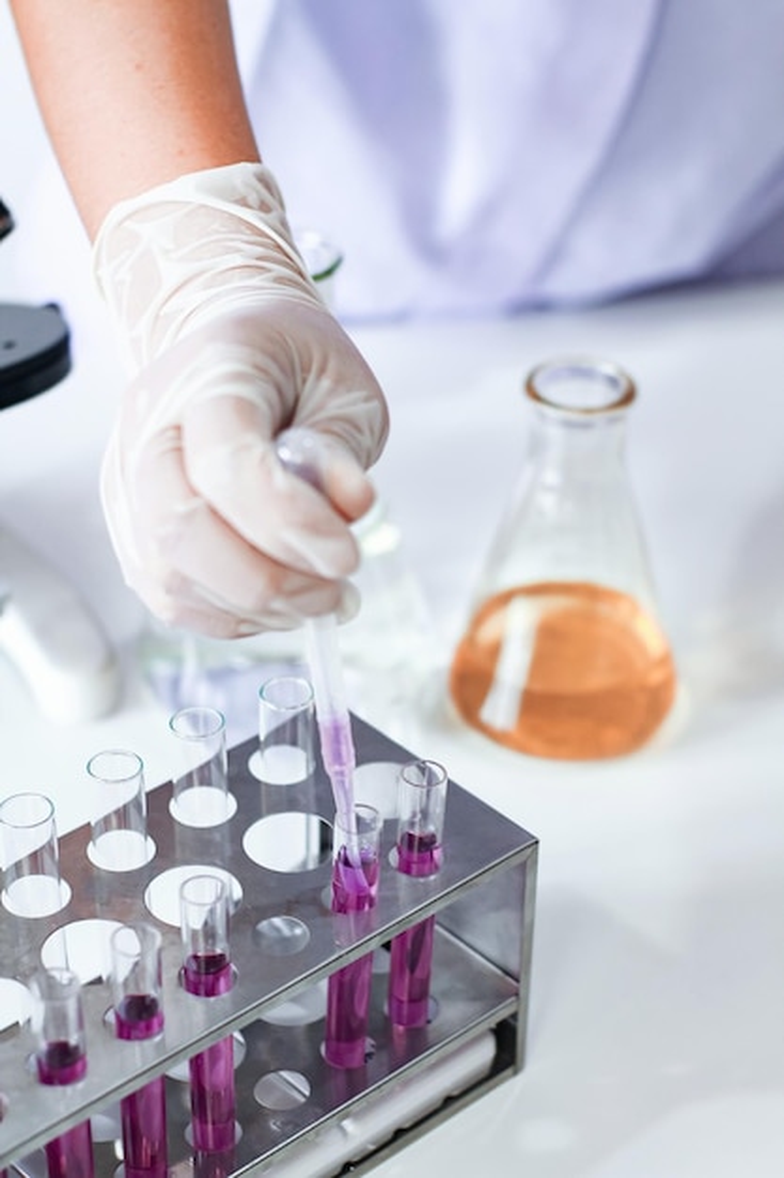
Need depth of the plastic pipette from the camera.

36.3 inches.

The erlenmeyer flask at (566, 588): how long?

6.7 inches.

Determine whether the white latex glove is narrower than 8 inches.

Yes.

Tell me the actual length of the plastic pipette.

5.8 inches.

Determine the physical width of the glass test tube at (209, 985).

0.5 inches.

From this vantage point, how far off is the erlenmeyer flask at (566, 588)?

47.3 inches.

